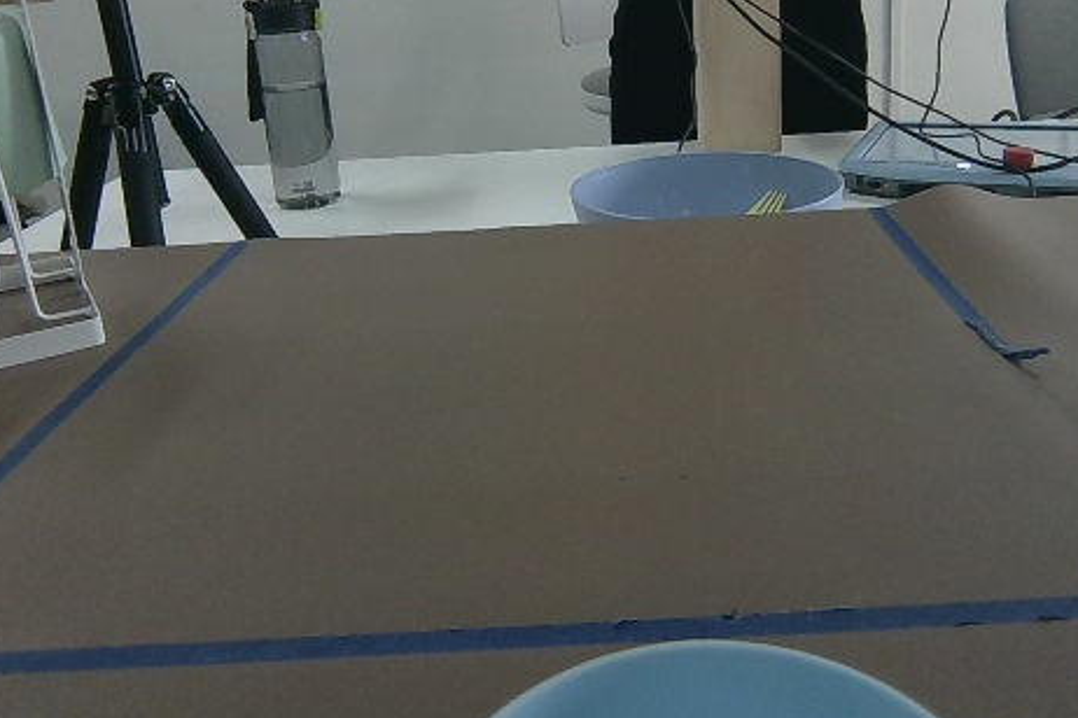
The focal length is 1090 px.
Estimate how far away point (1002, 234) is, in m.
0.62
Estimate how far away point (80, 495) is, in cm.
39.4
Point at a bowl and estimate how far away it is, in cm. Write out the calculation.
Position in the image: (689, 185)
Edges: (572, 191), (840, 177)
Size in pixels = √((840 − 572)² + (191 − 177)²) = 268 px
True size ≈ 19.7 cm
Depth = focal length × true size / size in pixels = 1090 × 19.7 / 268 = 80.1 cm
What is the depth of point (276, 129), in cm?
112.3
